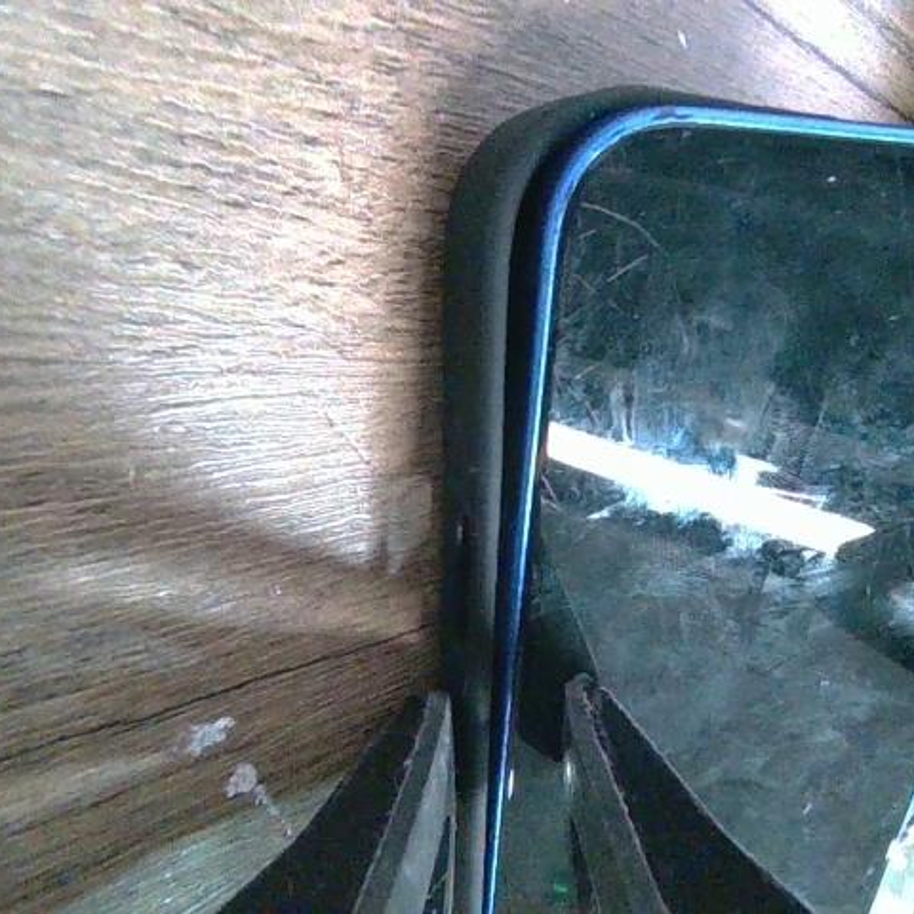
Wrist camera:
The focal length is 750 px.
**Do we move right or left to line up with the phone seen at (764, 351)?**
right

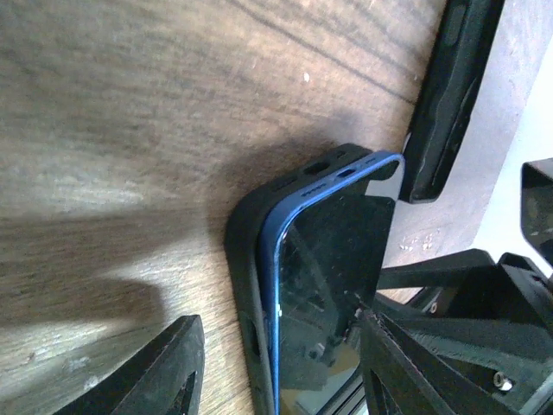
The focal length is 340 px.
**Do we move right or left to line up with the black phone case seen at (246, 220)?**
left

